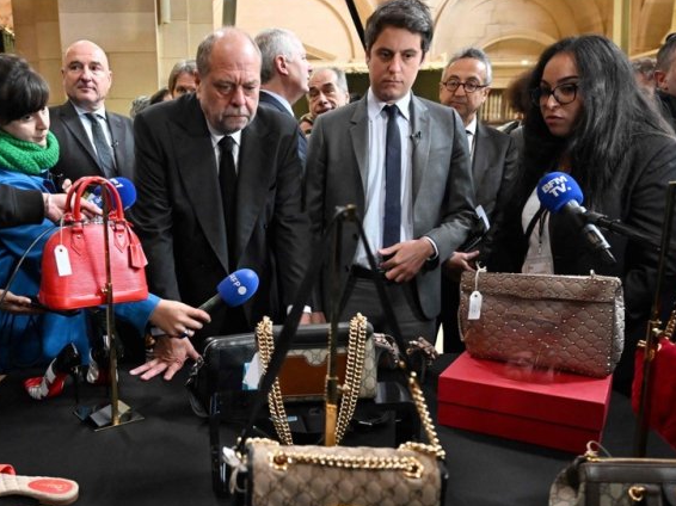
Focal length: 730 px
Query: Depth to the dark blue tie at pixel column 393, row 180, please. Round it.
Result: Maybe 1.97 m.
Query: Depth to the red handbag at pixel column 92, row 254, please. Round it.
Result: Maybe 1.42 m.
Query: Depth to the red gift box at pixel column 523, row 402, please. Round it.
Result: Maybe 1.37 m.
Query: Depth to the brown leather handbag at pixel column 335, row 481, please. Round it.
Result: Maybe 0.86 m.
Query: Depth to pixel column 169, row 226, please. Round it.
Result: Maybe 1.88 m.
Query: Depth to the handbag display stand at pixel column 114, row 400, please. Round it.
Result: Maybe 1.49 m.
